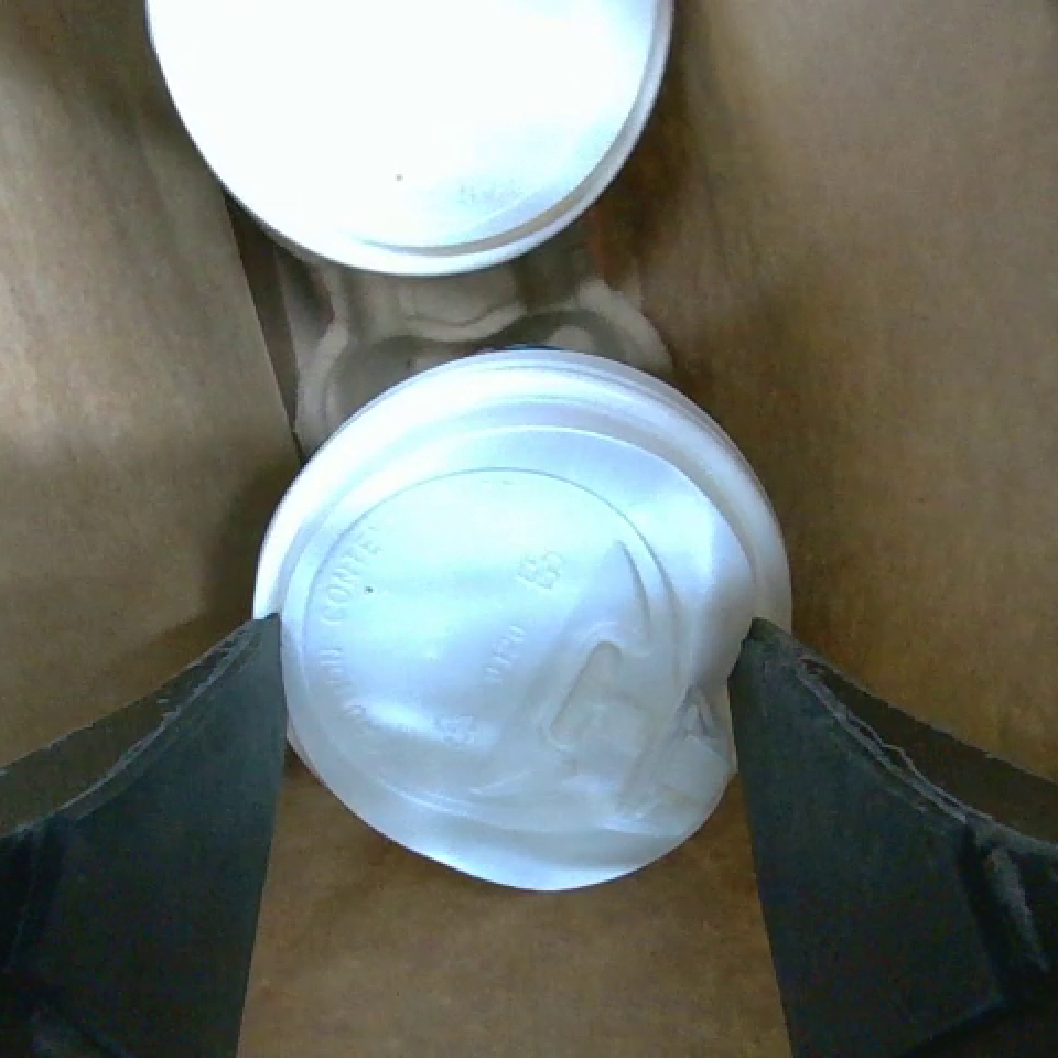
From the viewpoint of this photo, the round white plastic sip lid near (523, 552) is 14 cm away.
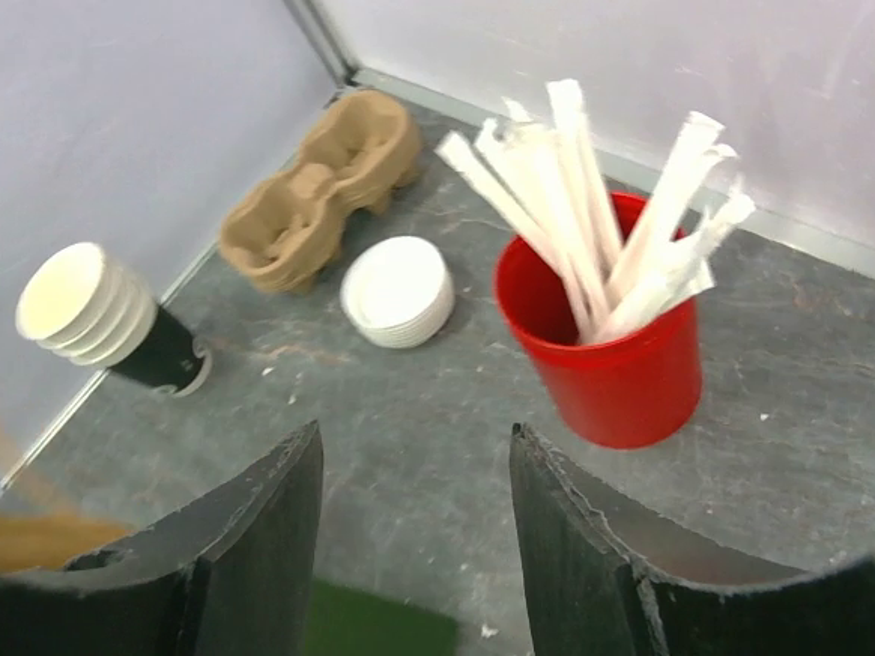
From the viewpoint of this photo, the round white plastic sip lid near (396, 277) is 55 cm away.
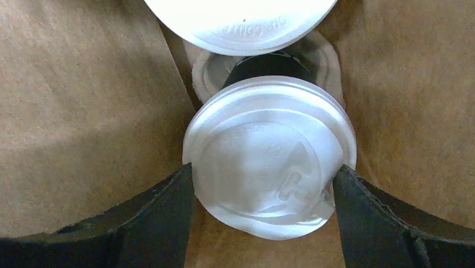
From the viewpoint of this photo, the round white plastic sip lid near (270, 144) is 14 cm away.
